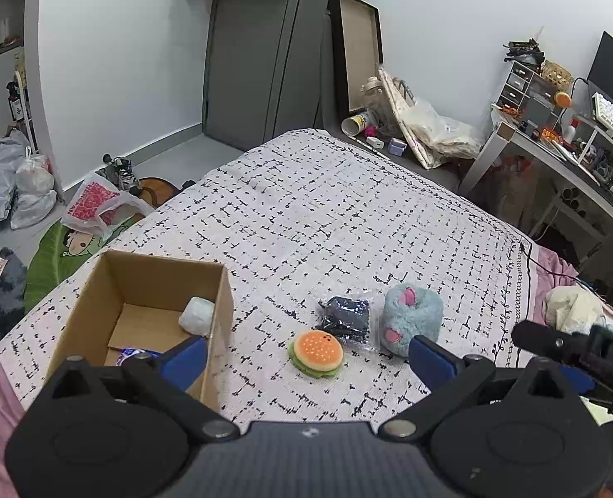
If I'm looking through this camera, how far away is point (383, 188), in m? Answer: About 0.645 m.
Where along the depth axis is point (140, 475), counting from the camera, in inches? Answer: Close to 1.5 in.
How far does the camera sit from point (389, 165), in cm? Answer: About 71.9 cm from the camera.
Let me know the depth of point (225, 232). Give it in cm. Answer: Looks like 47.8 cm.
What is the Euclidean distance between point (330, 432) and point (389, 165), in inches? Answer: The distance is about 28.8 in.
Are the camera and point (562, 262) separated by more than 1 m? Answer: No.
